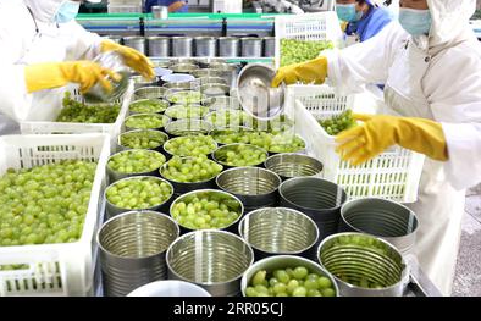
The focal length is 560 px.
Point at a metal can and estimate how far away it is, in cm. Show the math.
Location: (364, 265)
Opposite edges: (319, 247), (407, 282)
Size in the image = √((407 − 319)² + (282 − 247)²) = 95 px
Actual size ≈ 17.3 cm
Distance = focal length × actual size ÷ size in the image = 560 × 17.3 ÷ 95 = 102.0 cm
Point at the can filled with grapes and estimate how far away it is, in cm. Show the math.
Location: (288, 278)
Opposite edges: (242, 277), (335, 281)
Size in the image = √((335 − 242)² + (281 − 277)²) = 93 px
Actual size ≈ 15.9 cm
Distance = focal length × actual size ÷ size in the image = 560 × 15.9 ÷ 93 = 95.7 cm
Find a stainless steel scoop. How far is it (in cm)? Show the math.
Location: (260, 92)
Opposite edges: (248, 65), (272, 117)
Size in the image = √((272 − 248)² + (117 − 65)²) = 57 px
Actual size ≈ 16.5 cm
Distance = focal length × actual size ÷ size in the image = 560 × 16.5 ÷ 57 = 162.1 cm
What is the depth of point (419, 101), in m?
1.358
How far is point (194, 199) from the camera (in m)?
1.155
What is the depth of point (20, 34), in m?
1.448
